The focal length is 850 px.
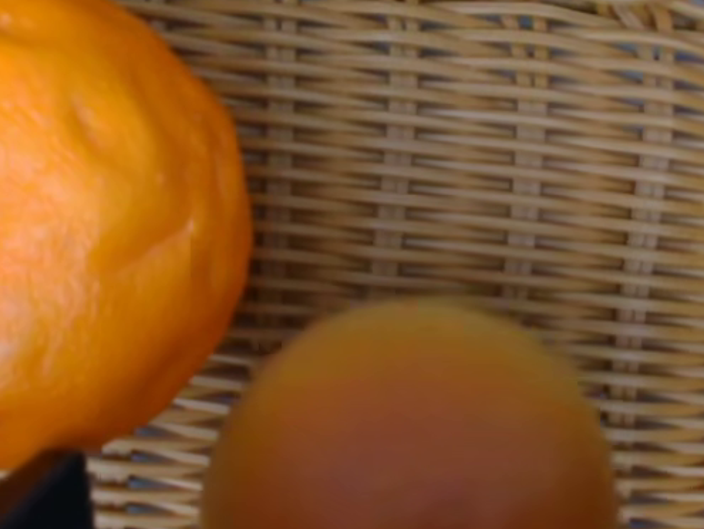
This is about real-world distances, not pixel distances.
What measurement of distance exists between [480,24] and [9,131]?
0.103m

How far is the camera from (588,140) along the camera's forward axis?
7.29 inches

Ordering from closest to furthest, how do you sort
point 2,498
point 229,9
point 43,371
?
point 2,498 → point 43,371 → point 229,9

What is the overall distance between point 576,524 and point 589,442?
0.013 m

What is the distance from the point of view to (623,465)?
0.623ft

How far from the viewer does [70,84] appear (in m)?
0.122

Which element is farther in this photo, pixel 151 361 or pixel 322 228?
pixel 322 228

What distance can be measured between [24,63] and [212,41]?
2.59 inches

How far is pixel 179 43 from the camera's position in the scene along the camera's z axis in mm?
181

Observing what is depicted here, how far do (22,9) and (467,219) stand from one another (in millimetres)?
98

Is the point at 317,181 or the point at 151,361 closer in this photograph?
the point at 151,361

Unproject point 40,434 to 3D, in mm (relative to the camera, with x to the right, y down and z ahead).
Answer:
(-45, 25, 127)

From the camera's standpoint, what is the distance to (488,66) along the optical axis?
0.184 metres

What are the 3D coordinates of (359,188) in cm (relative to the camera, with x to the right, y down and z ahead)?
(0.2, -1.6, 18.5)

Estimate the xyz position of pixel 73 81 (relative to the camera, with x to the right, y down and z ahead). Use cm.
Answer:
(-3.9, -2.6, 12.2)

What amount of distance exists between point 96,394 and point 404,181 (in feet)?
0.278

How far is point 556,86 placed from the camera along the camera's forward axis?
7.33 inches

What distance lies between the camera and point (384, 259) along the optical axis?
18.6 cm

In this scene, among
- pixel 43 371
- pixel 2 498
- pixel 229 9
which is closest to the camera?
pixel 2 498

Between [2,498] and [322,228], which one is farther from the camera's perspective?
[322,228]

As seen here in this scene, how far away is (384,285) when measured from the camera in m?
0.186

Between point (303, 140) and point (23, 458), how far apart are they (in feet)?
0.287

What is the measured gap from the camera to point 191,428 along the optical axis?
0.186 metres
